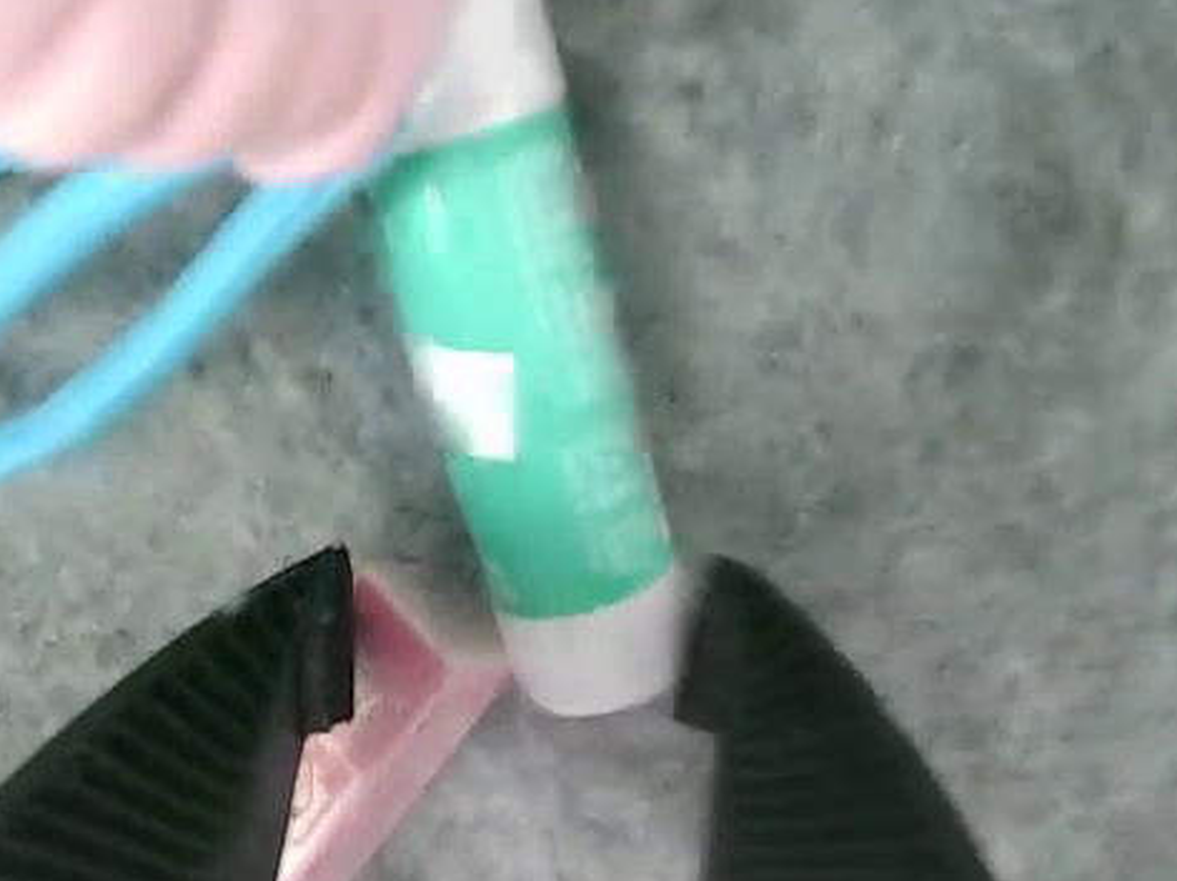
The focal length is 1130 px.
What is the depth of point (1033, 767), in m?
0.146
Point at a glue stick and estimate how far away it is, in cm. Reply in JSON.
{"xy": [497, 276], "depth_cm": 10.9}
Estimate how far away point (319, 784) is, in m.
0.130
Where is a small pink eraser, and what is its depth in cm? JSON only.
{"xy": [424, 682], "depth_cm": 12.9}
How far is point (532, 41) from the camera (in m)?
0.105
